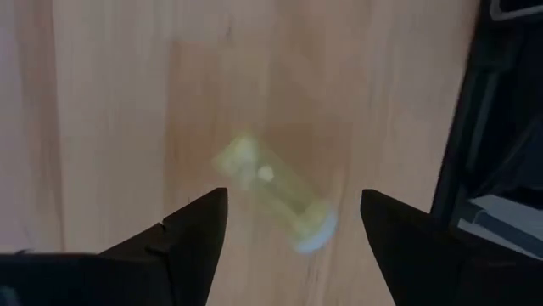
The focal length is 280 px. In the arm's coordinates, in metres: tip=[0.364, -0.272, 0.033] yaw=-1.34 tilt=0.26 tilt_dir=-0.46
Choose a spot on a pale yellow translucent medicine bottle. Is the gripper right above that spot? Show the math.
Pale yellow translucent medicine bottle: at (248, 162)
Spot straight below the gripper: (280, 180)
Offset right in the picture ≈ -0.017 m
Offset up in the picture ≈ 0.010 m
Picture right, in the arm's axes = (cos(yaw), sin(yaw)) = (cos(-1.34), sin(-1.34)) = (0.229, -0.973)
Picture up, in the arm's axes = (-sin(yaw), cos(yaw)) = (0.973, 0.229)
Move = offset right × picture right + offset up × picture up = -0.017 × (0.229, -0.973) + 0.010 × (0.973, 0.229) = (0.006, 0.019) m
New position = tip + move = (0.364, -0.272) + (0.006, 0.019) = (0.370, -0.253) m
Distance to move = √(0.006² + 0.019²) = 0.01992 m
Lined up (within 0.02 m)? 0.01992 < 0.02, so yes
